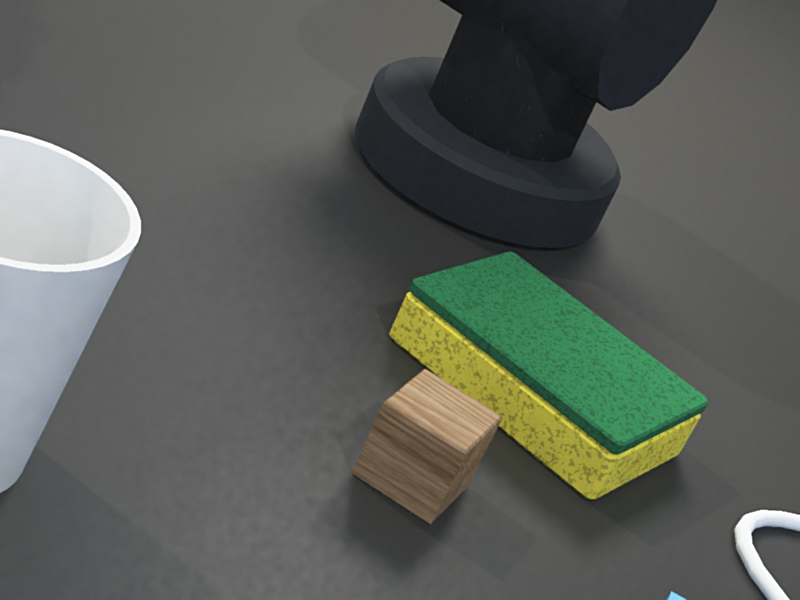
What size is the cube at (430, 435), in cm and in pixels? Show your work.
Actual size ≈ 4.5 cm
Opposite edges: (392, 498), (459, 390)
Size in the image = √((459 - 392)² + (498 - 390)²) = 127 px
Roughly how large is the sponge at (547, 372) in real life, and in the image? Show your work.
Actual size ≈ 12.2 cm
Opposite edges: (420, 277), (664, 461)
Size in the image = √((664 - 420)² + (461 - 277)²) = 306 px
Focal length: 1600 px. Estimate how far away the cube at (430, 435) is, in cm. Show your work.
Depth = focal length × actual size / size in the image = 1600 × 4.5 / 127 = 56.7 cm
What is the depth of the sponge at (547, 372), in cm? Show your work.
Depth = focal length × actual size / size in the image = 1600 × 12.2 / 306 = 63.8 cm
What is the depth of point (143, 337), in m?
0.588
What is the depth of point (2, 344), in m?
0.442
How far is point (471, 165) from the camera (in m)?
0.741
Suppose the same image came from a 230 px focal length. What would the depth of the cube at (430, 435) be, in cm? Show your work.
Depth = focal length × actual size / size in the image = 230 × 4.5 / 127 = 8.1 cm
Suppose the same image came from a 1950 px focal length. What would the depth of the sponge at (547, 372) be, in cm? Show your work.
Depth = focal length × actual size / size in the image = 1950 × 12.2 / 306 = 77.7 cm
